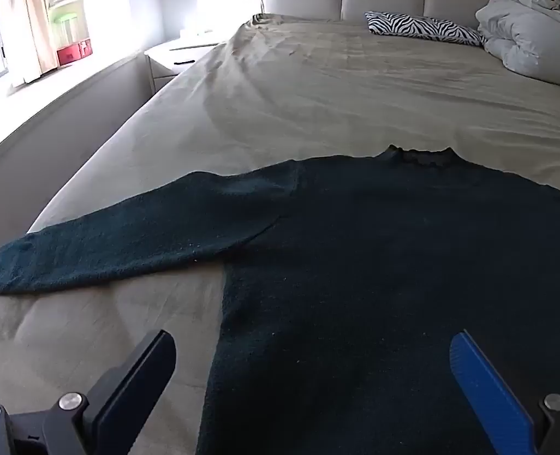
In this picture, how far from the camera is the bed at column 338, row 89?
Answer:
About 71.7 cm from the camera.
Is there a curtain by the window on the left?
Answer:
Yes, a curtain hangs at the upper left.
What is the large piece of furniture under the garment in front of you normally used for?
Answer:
Sleeping or resting on.
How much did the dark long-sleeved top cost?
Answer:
I can't tell its price from what I see.
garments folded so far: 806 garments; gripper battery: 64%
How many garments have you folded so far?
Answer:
806 garments.
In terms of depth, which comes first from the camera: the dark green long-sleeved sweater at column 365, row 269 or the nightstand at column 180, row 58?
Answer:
The dark green long-sleeved sweater is closer to the camera.
